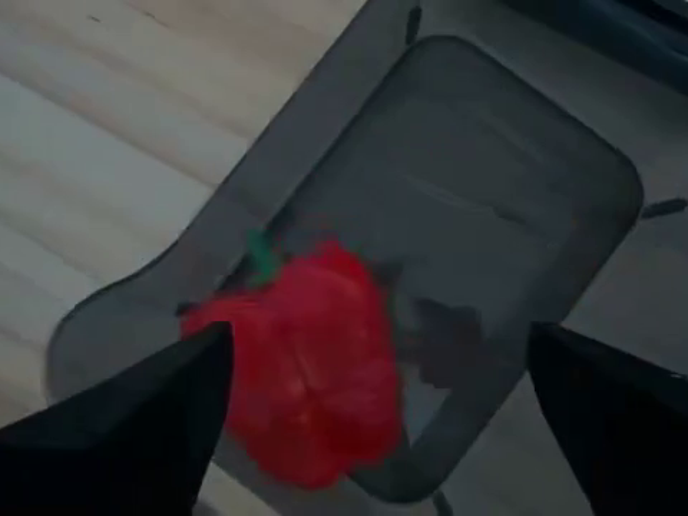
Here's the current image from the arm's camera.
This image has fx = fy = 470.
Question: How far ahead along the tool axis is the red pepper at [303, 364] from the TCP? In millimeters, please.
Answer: 14 mm

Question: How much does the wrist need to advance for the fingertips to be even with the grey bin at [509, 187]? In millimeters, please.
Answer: 97 mm

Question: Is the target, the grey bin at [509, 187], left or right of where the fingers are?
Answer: Right

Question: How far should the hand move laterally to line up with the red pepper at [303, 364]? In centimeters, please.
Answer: Left 2.1 cm

